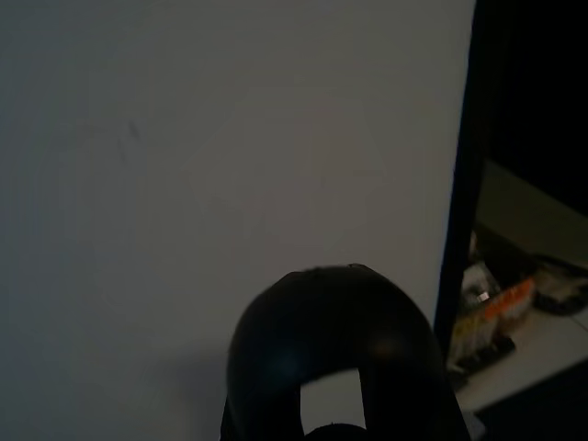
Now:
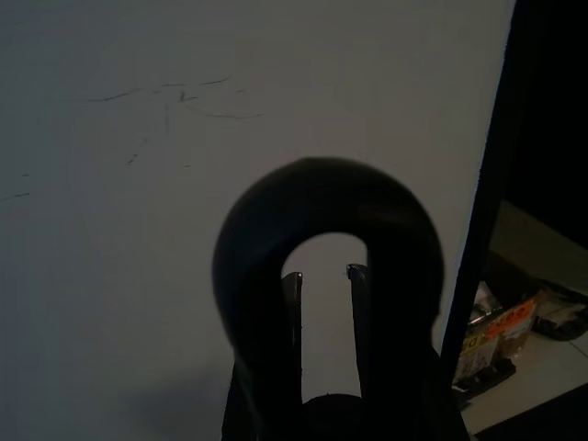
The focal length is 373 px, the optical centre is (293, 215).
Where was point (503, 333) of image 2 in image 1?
[501, 313]
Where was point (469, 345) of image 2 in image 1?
[466, 327]
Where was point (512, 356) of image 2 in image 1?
[512, 334]
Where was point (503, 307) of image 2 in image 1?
[501, 288]
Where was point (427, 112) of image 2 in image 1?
[401, 96]
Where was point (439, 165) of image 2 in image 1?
[419, 151]
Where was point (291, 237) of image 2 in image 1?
on the gripper
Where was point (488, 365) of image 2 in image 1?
[488, 344]
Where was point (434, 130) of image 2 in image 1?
[410, 115]
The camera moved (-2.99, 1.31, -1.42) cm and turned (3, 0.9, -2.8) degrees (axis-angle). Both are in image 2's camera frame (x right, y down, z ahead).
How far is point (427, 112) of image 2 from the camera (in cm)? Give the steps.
In image 1: (401, 96)
Lens distortion: small
Without the rotation = (401, 96) rotated by (-3, -0.9, 2.8) degrees = (398, 123)
Disparity in x = 398 - 427 = -29 px
Pixels from centre = 398 - 293 = 105 px
Depth = (focal length · move right - pixels from centre · move ahead) / disparity = (373 · (-2.99) - 105 · (-1.42)) / (-29) = (-1115.27 - (-149.1)) / (-29) = -966.17 / (-29) = 33.3 cm
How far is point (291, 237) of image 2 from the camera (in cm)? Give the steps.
In image 1: it moves with the camera, so can't triangulate
Depth by eye ≈ 5.4 cm
